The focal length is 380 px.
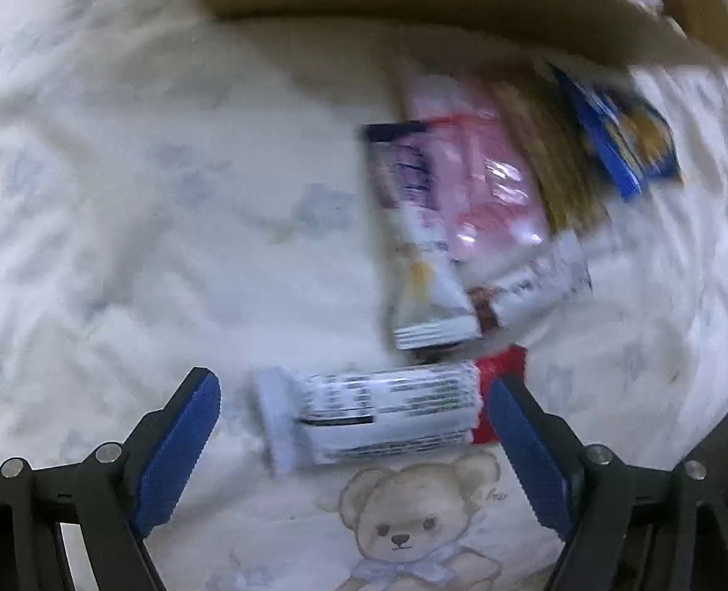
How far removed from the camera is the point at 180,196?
5.03 inches

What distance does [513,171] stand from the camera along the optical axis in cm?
15.9

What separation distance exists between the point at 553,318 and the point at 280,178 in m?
0.134

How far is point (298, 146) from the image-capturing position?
0.455 ft

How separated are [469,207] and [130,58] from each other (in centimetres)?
16.5

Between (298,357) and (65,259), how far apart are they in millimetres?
105

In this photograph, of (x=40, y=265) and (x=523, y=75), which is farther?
(x=523, y=75)

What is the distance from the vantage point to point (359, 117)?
0.473ft

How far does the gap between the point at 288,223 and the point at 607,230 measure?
0.530 ft

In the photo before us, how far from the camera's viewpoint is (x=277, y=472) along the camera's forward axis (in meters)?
0.133

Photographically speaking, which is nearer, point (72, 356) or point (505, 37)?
point (72, 356)

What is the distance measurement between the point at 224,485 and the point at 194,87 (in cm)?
16.0

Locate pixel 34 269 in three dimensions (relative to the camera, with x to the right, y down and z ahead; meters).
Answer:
(-0.139, -0.009, 0.116)

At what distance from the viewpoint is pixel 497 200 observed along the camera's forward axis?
0.157 metres

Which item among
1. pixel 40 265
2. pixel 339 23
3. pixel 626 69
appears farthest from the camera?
pixel 626 69

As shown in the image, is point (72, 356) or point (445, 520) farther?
point (445, 520)

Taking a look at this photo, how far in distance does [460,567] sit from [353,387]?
0.398 feet

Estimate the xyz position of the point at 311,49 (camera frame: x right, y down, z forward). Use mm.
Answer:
(-22, -106, 139)

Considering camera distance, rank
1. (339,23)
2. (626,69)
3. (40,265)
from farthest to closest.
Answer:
(626,69) → (339,23) → (40,265)

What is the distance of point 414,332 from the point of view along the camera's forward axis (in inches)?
5.52

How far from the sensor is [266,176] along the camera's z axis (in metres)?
0.136

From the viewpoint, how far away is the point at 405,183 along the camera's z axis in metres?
0.139

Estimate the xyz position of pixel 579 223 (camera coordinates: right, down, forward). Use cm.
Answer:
(10.8, -3.4, 16.5)
